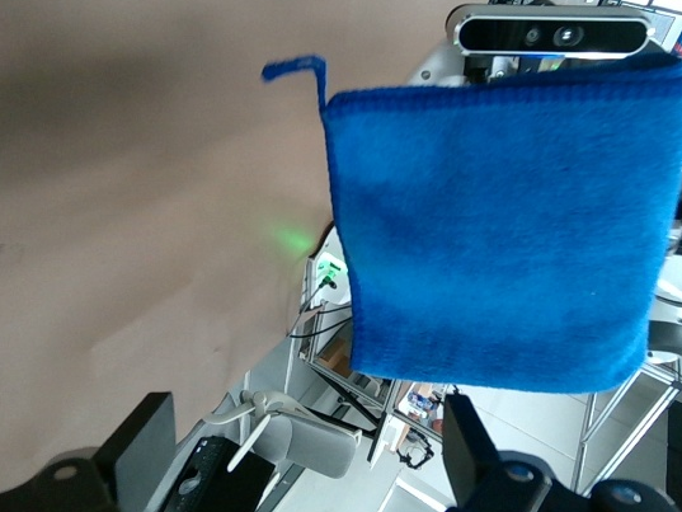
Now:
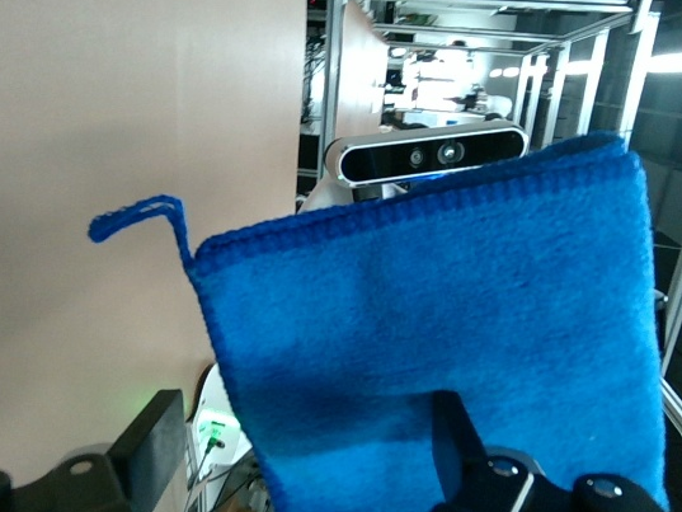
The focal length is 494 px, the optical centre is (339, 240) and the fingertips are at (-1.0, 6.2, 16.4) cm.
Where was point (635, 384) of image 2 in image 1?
[636, 259]
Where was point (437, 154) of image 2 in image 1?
[553, 35]
